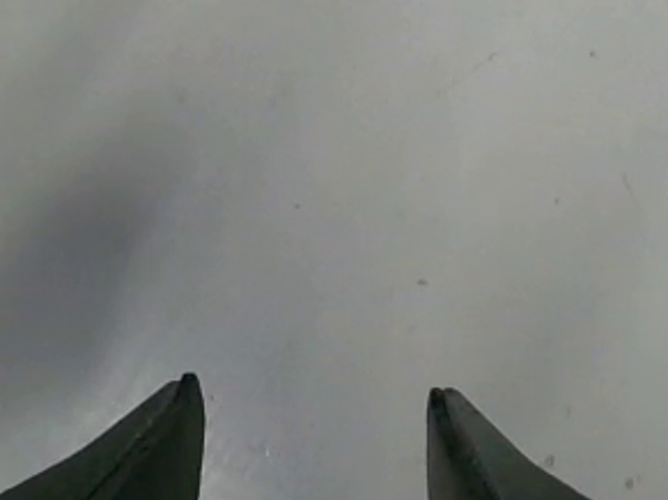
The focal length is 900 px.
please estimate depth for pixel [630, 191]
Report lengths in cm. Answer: Somewhere near 33.8 centimetres.
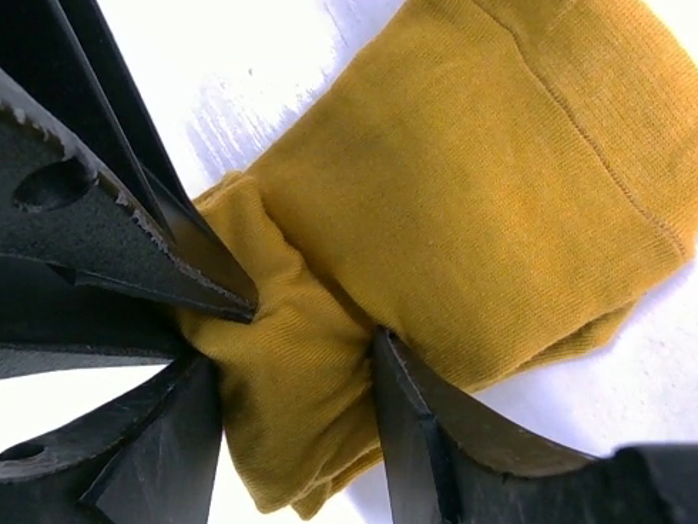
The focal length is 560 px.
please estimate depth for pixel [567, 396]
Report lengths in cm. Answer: Somewhere near 13.2 centimetres.
